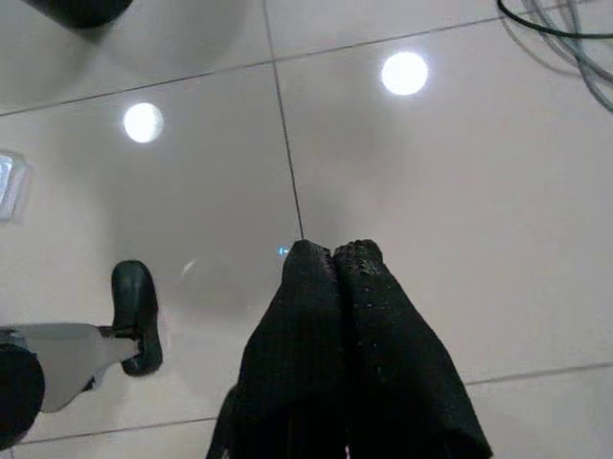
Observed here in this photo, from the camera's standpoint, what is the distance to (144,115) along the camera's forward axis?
0.630 metres

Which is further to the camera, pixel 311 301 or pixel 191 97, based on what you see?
pixel 191 97

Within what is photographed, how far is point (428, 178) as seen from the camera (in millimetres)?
615

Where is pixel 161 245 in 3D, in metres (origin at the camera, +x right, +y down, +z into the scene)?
(-0.236, 0.035, 0.623)

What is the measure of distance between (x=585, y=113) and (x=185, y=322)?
2.368 feet

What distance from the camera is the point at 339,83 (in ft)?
2.042

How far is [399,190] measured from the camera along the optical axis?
2.019 feet

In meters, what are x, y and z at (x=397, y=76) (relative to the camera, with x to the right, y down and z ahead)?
(0.147, -0.239, 0.622)

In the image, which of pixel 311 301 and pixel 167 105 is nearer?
pixel 311 301

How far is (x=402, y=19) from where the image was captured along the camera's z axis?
623 millimetres

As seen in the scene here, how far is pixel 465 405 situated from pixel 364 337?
0.062ft

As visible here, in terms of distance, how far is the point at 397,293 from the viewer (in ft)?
0.238

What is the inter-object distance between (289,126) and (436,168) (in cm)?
24.4

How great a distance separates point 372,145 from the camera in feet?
2.028

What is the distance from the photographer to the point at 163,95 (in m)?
0.631

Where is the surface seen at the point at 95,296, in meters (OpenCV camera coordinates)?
(-0.347, 0.121, 0.628)

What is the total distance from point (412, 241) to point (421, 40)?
326 mm

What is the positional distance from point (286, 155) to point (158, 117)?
0.221 m

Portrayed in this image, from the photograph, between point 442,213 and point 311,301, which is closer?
point 311,301

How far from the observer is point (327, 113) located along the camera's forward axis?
2.039 feet

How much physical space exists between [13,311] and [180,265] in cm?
29.1
